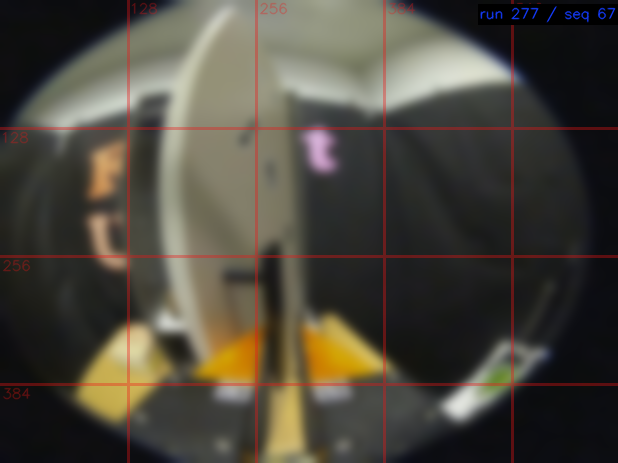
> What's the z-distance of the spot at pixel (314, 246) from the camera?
approx. 38.9 inches
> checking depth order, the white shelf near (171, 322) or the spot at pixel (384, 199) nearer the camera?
the white shelf near (171, 322)
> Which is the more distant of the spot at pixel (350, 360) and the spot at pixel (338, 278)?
the spot at pixel (338, 278)
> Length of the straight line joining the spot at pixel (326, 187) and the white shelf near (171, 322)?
approx. 33.8 inches
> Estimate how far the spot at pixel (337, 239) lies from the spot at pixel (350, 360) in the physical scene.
approx. 36.3 inches
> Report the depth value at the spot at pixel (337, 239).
approx. 39.5 inches
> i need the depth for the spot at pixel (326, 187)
approx. 37.9 inches
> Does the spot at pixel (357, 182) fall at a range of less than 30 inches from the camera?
nope
